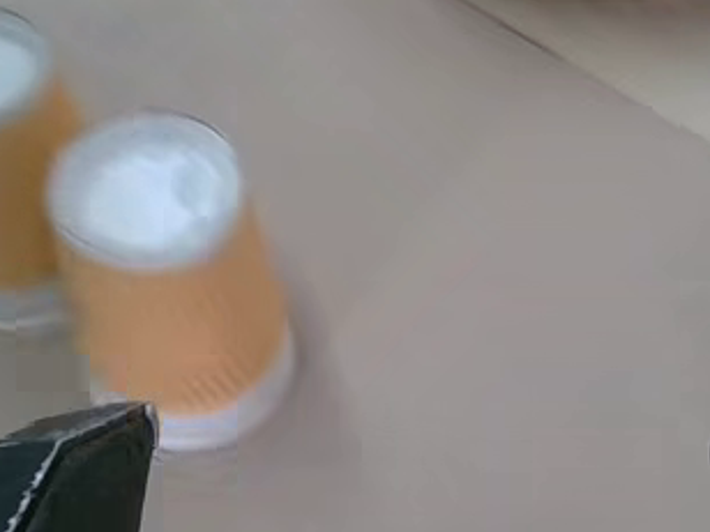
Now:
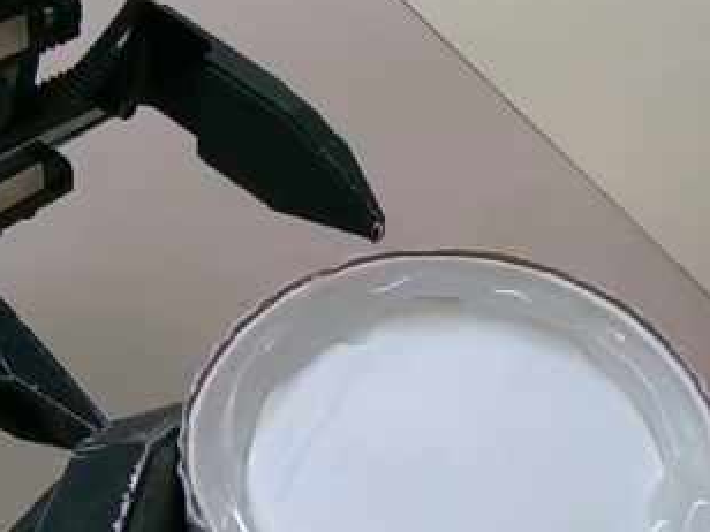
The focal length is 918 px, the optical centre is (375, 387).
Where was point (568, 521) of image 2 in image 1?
out of view
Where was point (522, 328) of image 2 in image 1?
out of view
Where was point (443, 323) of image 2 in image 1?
out of view
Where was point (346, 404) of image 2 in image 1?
out of view
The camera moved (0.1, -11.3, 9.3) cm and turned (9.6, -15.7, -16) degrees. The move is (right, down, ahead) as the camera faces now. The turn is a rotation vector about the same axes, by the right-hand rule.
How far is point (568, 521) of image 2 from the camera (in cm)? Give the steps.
Same point in image 1: out of view, so can't triangulate
Estimated depth: about 8.6 cm
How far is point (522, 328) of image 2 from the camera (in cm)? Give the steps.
Same point in image 1: out of view, so can't triangulate
Estimated depth: about 10.2 cm
